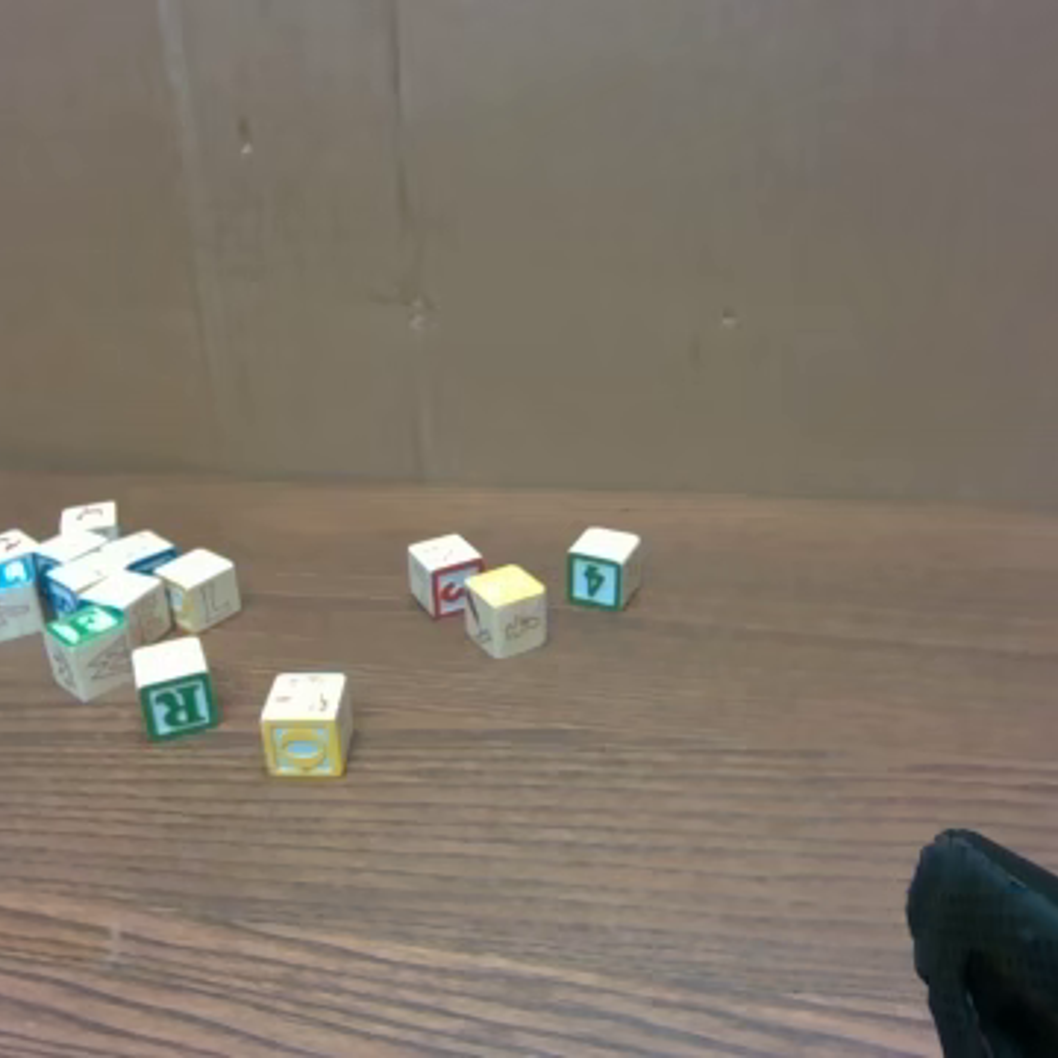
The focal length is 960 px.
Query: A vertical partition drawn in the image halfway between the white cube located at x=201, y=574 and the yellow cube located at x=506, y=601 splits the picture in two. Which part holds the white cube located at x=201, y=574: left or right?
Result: Left
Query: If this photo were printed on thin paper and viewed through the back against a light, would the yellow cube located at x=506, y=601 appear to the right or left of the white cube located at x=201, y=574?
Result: Left
